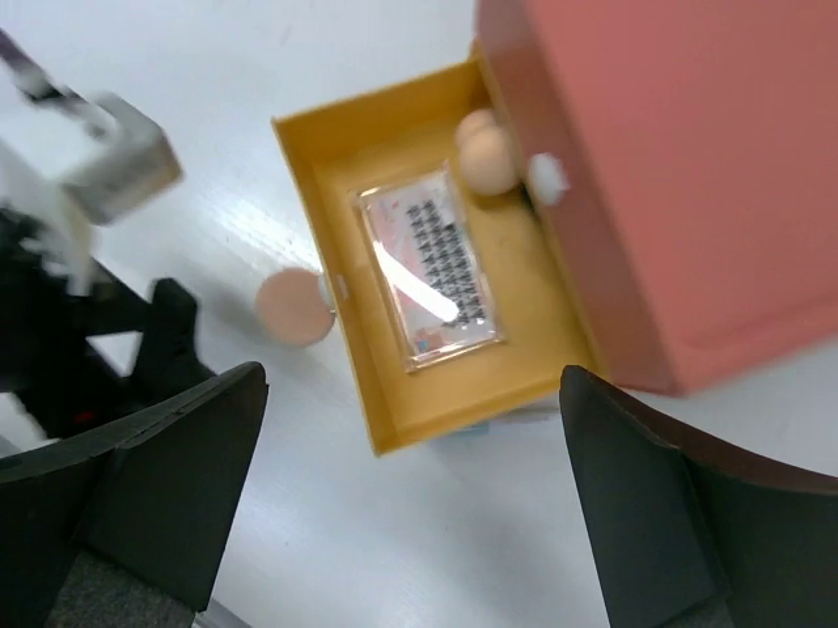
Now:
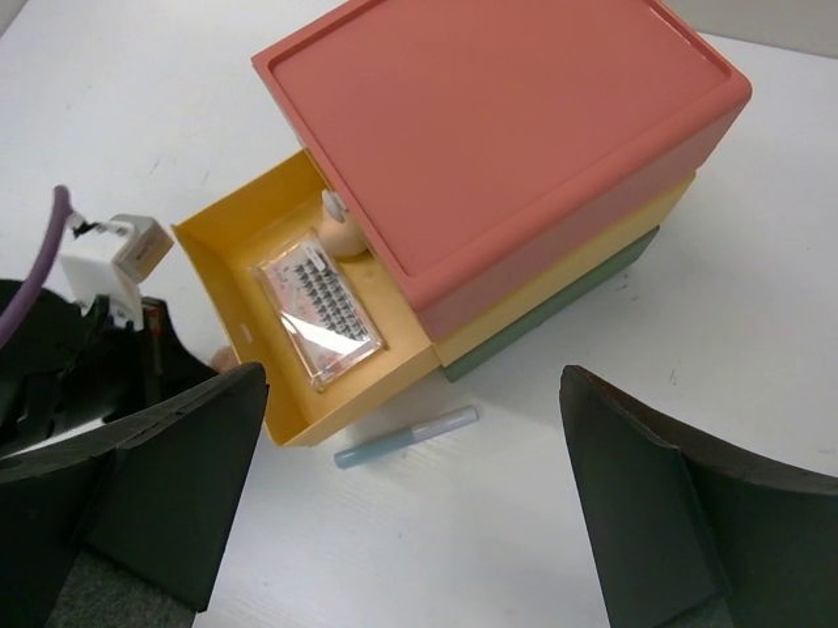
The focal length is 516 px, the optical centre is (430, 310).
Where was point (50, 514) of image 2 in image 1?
on the gripper
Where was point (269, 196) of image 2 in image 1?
[403, 109]
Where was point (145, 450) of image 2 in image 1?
on the gripper
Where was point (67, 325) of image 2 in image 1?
moved
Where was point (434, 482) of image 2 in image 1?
[498, 483]
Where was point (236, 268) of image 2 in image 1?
[329, 187]
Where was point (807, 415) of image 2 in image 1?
out of view
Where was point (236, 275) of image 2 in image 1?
[328, 196]
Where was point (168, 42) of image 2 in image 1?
out of view
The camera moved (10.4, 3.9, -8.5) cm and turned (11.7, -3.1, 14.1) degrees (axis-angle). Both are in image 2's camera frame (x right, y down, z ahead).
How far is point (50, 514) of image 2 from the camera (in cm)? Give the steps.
Same point in image 1: it moves with the camera, so can't triangulate
Depth ≈ 6.7 cm
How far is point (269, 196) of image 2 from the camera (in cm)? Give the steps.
Same point in image 1: (403, 109)
Lens distortion: small
Corrected for the turn = (403, 109) rotated by (-11.7, 3.1, -14.1) degrees = (399, 231)
Parallax in x = 399 − 269 = 130 px
Pixels from centre = 399 − 430 = -31 px
Depth = (focal length × move right − pixels from centre × move ahead) ÷ parallax = (516 × 10.4 − (-31) × (-8.5)) ÷ 130 = (5366.4 − 263.5) ÷ 130 = 5102.9 ÷ 130 = 39.3 cm
